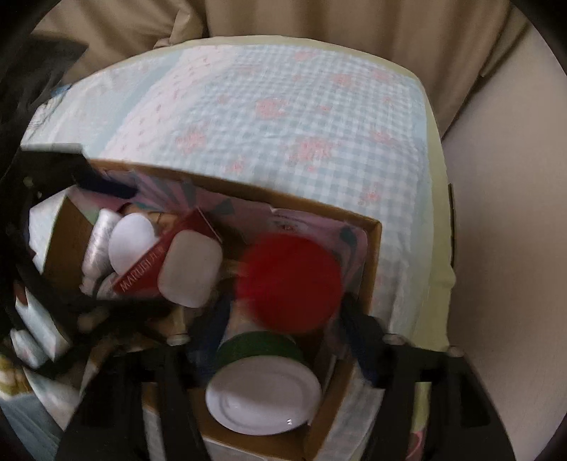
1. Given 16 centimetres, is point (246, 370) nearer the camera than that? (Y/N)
Y.
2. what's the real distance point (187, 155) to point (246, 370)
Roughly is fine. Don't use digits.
Twenty-six centimetres.
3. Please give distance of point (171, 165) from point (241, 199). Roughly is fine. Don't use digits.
Eighteen centimetres.
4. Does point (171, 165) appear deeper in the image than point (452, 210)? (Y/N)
N.
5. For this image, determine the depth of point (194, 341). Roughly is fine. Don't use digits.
Seven centimetres.
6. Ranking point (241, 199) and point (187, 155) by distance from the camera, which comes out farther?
Point (187, 155).
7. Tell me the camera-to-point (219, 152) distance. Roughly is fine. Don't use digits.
Twenty-five centimetres.
